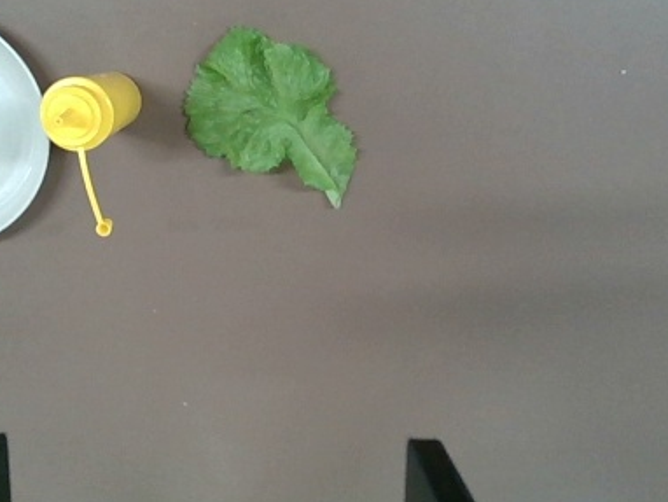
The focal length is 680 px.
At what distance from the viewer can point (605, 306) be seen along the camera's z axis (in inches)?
25.73

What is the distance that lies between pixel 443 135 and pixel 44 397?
1.425 ft

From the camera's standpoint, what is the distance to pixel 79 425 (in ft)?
2.058

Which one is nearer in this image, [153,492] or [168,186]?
[168,186]

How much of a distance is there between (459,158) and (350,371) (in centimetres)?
21.8

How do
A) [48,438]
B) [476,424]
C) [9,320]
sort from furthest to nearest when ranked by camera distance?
1. [476,424]
2. [48,438]
3. [9,320]

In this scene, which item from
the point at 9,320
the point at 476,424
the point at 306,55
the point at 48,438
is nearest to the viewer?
the point at 306,55

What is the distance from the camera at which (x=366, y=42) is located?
0.557 m

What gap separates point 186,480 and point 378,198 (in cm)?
32.9

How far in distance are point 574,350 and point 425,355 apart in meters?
0.139

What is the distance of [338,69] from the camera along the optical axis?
0.560 metres

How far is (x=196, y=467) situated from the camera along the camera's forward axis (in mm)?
655

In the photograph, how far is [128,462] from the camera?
0.645 m

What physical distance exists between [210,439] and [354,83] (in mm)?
357

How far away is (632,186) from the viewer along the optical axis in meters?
0.622

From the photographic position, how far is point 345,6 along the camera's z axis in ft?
1.791

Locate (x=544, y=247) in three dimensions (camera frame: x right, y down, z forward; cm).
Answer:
(18.6, -0.4, 62.9)

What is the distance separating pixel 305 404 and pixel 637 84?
1.335ft

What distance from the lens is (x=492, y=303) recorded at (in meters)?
0.639

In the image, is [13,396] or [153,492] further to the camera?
[153,492]

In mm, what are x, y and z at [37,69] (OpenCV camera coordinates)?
(-245, -150, 529)

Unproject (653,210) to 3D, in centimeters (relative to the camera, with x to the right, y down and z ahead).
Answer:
(28.1, -3.7, 63.1)

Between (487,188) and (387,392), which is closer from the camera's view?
(487,188)
